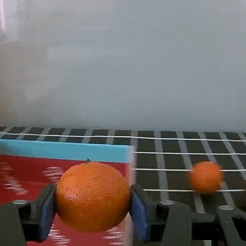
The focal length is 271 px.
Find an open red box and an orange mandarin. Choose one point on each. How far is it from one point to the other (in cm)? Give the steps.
Open red box: at (18, 183), depth ≈ 32.1 cm
Orange mandarin: at (93, 196), depth ≈ 11.9 cm
Offset in the image plane ≈ 10.1 cm
Depth offset = 32.1 - 11.9 = 20.2 cm
Distance = √(offset in the image plane² + depth offset²) = √(10.1² + 20.2²) = 22.6 cm
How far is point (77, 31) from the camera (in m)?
0.457
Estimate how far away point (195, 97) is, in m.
0.459
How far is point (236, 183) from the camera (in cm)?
30.5
